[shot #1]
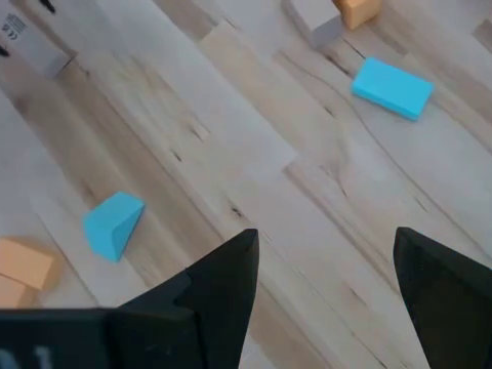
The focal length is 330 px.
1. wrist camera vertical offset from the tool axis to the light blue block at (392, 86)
Up by 1.5 in.
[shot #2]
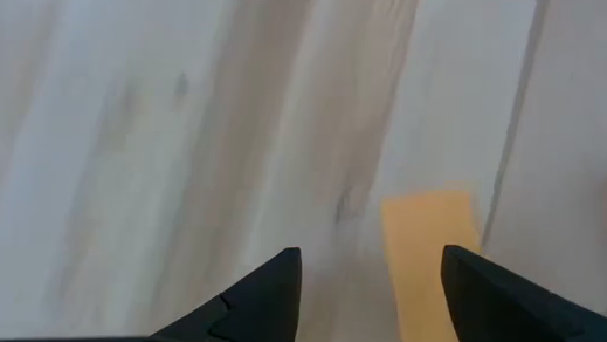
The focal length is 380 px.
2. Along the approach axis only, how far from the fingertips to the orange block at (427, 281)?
Approx. 1.0 in.
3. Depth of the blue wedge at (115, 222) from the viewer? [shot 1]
Approx. 11.0 in.
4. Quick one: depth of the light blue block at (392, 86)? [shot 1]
Approx. 10.7 in.
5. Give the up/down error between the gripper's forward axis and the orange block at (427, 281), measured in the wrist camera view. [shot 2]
Down by 0.8 in.
